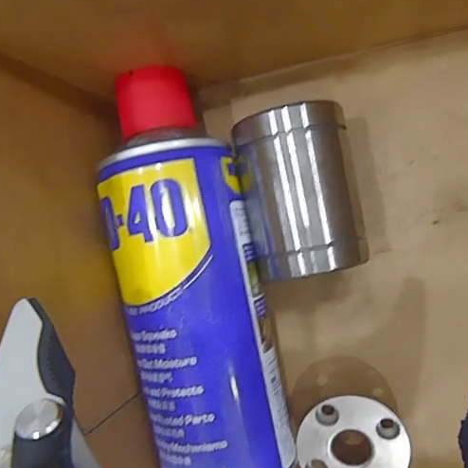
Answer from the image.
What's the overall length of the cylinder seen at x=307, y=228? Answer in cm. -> I'd put the cylinder seen at x=307, y=228 at 6.8 centimeters.
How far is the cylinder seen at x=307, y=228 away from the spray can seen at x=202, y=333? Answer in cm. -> Just about 6.0 centimeters.
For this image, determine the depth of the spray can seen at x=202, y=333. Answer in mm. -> Its depth is about 185 millimeters.
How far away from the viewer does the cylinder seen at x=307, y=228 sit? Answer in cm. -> The camera is 18.3 centimeters from the cylinder seen at x=307, y=228.
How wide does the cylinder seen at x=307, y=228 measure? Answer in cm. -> Maybe 4.4 centimeters.
